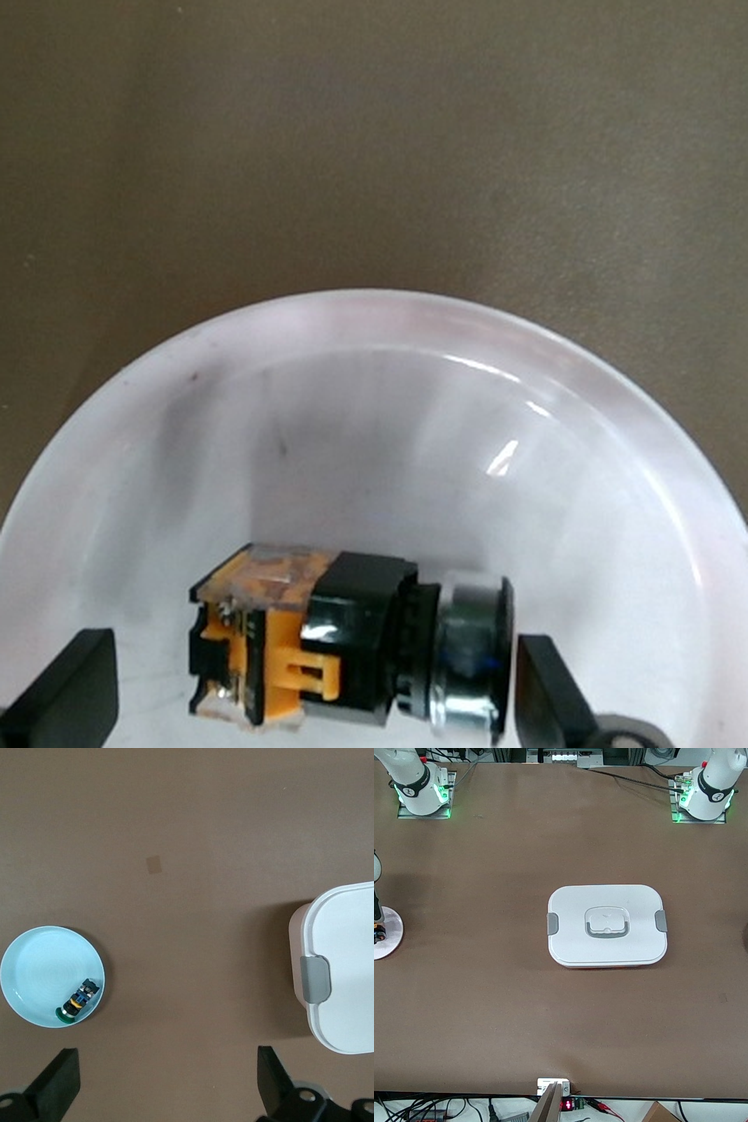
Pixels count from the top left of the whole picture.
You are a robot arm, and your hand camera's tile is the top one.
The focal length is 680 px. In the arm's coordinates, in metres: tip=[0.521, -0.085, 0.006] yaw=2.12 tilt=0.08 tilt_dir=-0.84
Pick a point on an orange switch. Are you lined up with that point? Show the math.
Orange switch: pixel (337, 653)
Going straight down, the gripper lands at: (323, 650)
Offset right in the picture ≈ 0.007 m
Offset up in the picture ≈ 0.011 m
Picture right, in the arm's axes = (cos(yaw), sin(yaw)) = (cos(2.12), sin(2.12)) = (-0.522, 0.853)
Picture up, in the arm's axes = (-sin(yaw), cos(yaw)) = (-0.853, -0.522)
Move = offset right · picture right + offset up · picture up = 0.007 · (-0.522, 0.853) + 0.011 · (-0.853, -0.522) = (-0.013, 0.000) m
New position = tip + move = (0.521, -0.085) + (-0.013, 0.000) = (0.508, -0.085) m
Length of the move = √((-0.013)² + 0.000²) = 0.013 m
Lined up (within 0.02 m)? 0.013 < 0.02, so yes
